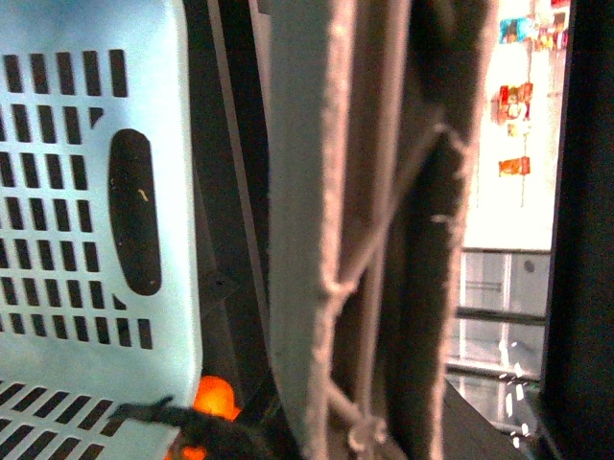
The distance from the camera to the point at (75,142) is 23.8 centimetres.
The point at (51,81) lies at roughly 23.1 centimetres from the camera.
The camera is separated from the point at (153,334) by 25.2 centimetres.
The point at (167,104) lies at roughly 21.6 centimetres from the camera.
